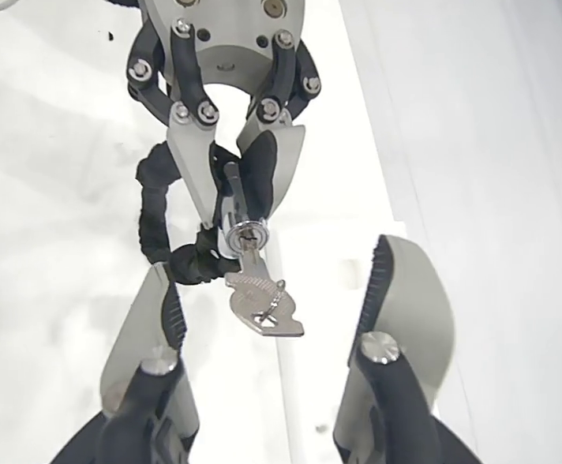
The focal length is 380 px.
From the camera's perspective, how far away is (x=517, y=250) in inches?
61.92

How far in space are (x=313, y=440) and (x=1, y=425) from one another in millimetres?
332

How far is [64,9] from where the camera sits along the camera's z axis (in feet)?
1.485

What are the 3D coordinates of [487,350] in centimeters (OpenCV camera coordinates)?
(79.5, 45.7, 139.7)

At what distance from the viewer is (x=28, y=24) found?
434mm

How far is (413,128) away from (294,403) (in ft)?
4.160

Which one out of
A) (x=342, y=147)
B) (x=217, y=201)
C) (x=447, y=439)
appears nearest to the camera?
(x=447, y=439)

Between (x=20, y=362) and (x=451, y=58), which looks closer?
(x=20, y=362)

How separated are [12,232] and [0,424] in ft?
0.633

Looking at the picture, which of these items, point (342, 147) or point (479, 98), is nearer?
point (342, 147)

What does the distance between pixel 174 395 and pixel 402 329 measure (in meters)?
0.054

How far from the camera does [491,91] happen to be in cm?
169.3

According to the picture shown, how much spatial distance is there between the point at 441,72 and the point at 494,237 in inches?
27.94

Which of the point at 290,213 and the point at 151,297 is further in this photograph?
the point at 290,213

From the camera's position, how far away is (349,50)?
0.608 m

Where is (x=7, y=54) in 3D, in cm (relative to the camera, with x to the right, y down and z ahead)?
(-30.2, -19.5, 41.9)

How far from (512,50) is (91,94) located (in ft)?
6.687

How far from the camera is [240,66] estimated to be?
0.188 meters

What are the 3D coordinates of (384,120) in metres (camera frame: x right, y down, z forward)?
(0.369, -0.405, 1.397)

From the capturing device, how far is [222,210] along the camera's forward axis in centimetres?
17.9

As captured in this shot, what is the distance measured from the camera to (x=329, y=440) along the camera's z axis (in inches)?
17.30

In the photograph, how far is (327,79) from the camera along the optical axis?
0.583 meters

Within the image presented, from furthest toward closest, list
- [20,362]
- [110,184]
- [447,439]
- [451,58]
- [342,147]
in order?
[451,58] > [342,147] > [110,184] > [20,362] > [447,439]
